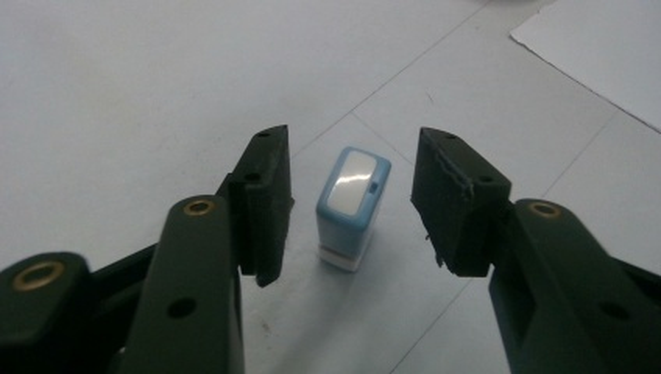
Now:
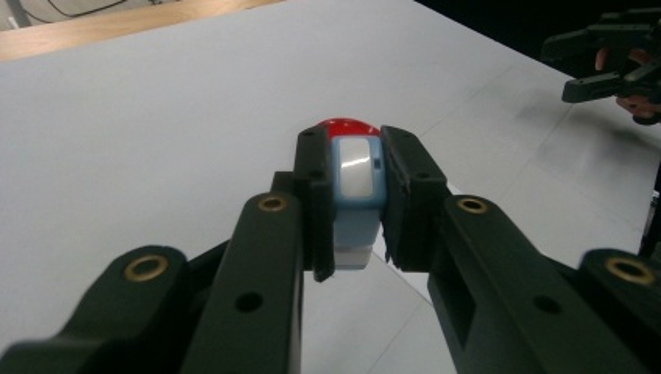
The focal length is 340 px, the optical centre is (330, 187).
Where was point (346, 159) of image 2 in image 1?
moved
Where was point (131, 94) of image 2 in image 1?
out of view
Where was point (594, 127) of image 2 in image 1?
out of view
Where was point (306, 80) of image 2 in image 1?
out of view
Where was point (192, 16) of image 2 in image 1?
out of view
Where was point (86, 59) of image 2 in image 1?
out of view
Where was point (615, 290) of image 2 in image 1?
on the gripper
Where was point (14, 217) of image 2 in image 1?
[136, 40]
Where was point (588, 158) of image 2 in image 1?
out of view
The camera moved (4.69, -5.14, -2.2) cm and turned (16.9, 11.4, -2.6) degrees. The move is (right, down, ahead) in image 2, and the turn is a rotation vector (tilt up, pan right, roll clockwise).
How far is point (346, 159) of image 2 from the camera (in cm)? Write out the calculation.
Match in image 1: it moved, so can't triangulate
Estimated depth ≈ 10.5 cm
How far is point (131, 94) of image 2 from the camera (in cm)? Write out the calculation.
Match in image 1: out of view, so can't triangulate
Estimated depth ≈ 29.2 cm
